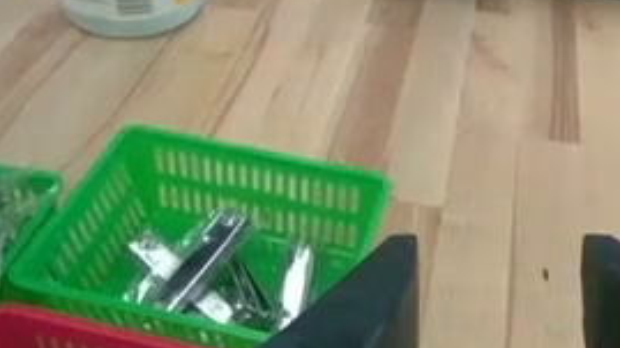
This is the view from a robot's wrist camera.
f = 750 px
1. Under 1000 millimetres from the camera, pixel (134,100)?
yes
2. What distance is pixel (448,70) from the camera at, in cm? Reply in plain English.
The camera sees pixel (448,70) at a depth of 55.8 centimetres.
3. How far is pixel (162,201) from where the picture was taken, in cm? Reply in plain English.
The distance from the camera to pixel (162,201) is 44.9 centimetres.
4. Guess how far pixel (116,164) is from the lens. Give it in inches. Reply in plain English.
The camera sees pixel (116,164) at a depth of 16.6 inches.
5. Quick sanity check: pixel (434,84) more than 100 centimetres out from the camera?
no
